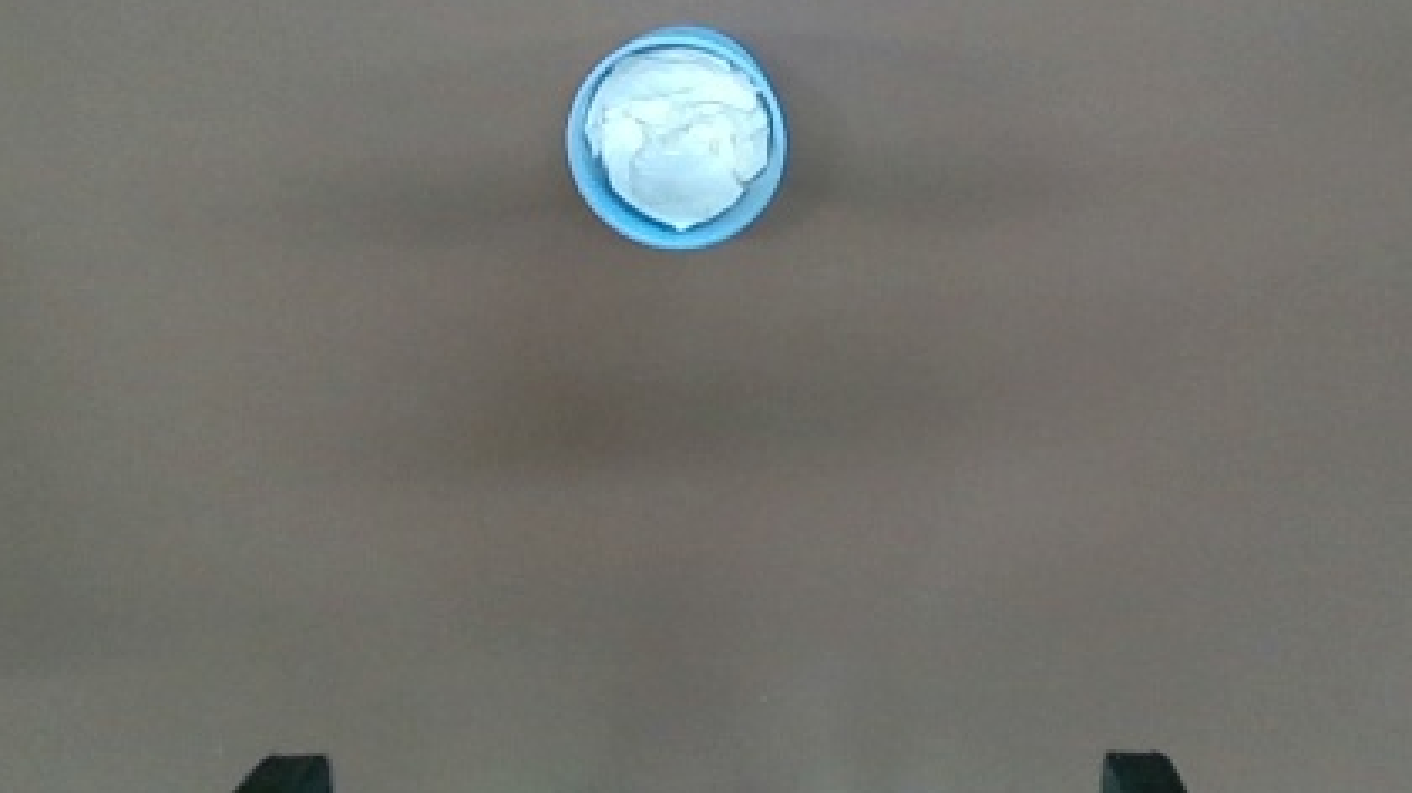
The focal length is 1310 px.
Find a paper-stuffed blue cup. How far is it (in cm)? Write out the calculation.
Location: (677, 126)
Edges: (579, 189), (772, 93)
Size in the image = √((772 − 579)² + (189 − 93)²) = 216 px
True size ≈ 8.2 cm
Distance from the camera = focal length × true size / size in the image = 1310 × 8.2 / 216 = 49.7 cm
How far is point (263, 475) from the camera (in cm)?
62.0
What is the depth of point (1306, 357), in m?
0.62
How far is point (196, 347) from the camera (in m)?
0.60
